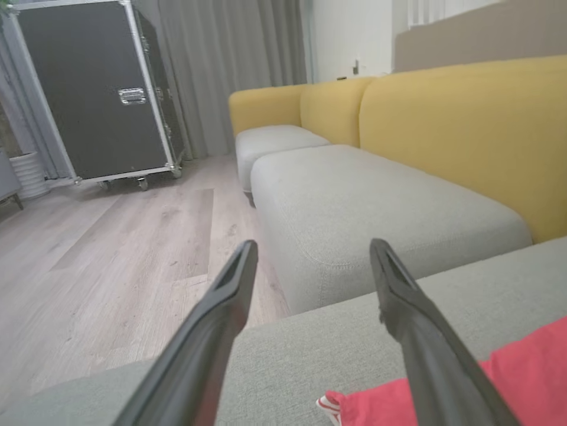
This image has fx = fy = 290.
the point at (x=379, y=248) depth value: 0.10 m
the point at (x=145, y=35) vs the point at (x=405, y=138) nearer: the point at (x=405, y=138)
the point at (x=189, y=237) camera depth: 1.50 m
the point at (x=65, y=200) to the point at (x=490, y=136) dist: 2.83 m
nearer to lens (the point at (x=490, y=136) / the point at (x=65, y=200)): the point at (x=490, y=136)
direct distance the point at (x=405, y=138)–the point at (x=189, y=237): 1.11 m
the point at (x=100, y=276) z-depth: 1.26 m
